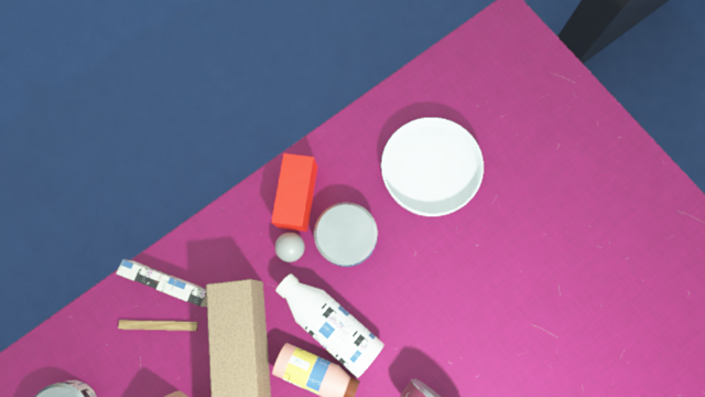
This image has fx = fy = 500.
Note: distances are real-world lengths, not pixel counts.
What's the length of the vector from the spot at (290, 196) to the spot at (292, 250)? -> 7.2 cm
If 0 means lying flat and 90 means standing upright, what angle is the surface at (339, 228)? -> 0 degrees
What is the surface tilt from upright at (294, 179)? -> 90 degrees
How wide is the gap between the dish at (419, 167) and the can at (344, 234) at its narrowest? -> 4.0 cm
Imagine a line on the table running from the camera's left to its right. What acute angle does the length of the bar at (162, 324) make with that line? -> 1 degree
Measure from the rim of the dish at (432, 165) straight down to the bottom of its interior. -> 2.2 cm
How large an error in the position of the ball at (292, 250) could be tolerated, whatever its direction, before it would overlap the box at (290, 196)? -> 0.7 cm
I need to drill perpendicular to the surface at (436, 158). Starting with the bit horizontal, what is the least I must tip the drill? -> 90 degrees
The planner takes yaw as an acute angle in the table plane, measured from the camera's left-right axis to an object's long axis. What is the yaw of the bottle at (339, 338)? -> 41 degrees
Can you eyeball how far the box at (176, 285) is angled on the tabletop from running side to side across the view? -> 20 degrees
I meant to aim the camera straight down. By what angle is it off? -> 12 degrees
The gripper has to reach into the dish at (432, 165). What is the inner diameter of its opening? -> 13.6 cm
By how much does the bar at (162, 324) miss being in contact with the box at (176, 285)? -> 2.4 cm
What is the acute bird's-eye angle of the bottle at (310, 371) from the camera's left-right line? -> 22 degrees
